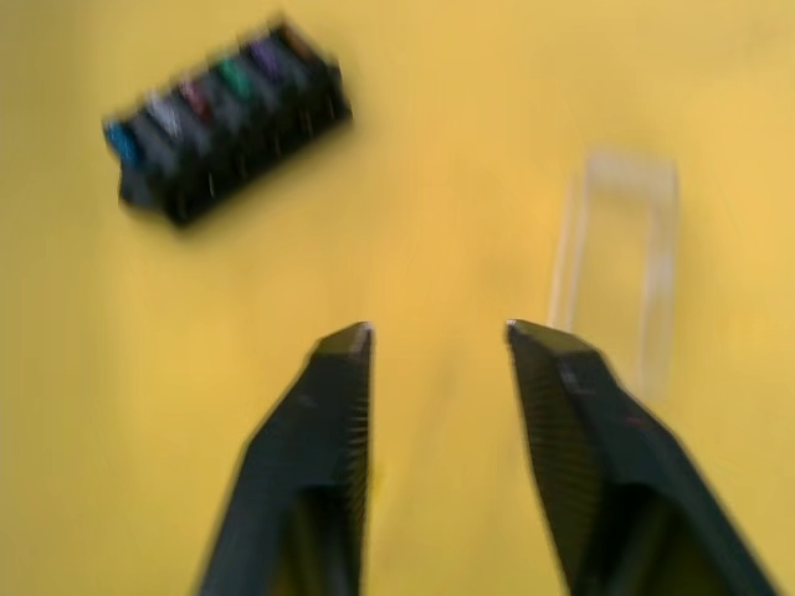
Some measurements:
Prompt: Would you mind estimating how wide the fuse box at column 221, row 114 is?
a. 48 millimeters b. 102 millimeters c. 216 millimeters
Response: a. 48 millimeters

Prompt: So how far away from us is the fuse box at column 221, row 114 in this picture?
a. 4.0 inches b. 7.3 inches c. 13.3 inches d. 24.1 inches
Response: b. 7.3 inches

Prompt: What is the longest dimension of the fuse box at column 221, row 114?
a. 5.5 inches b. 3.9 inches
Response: b. 3.9 inches

